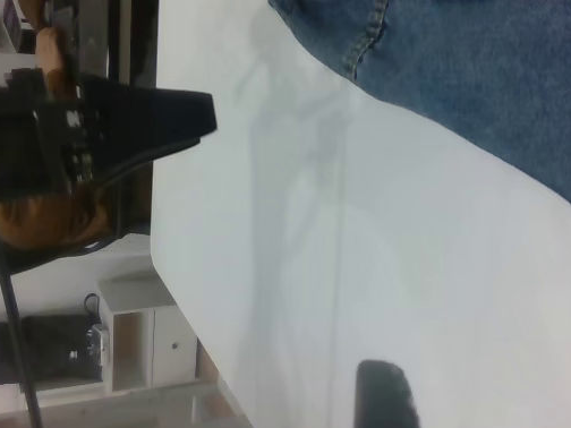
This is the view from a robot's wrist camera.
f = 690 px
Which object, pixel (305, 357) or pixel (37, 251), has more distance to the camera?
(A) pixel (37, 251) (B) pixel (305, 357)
(A)

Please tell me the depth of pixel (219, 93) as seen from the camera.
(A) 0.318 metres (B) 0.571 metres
(B)

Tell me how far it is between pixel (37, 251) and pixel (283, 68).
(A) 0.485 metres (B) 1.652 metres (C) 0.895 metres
(B)

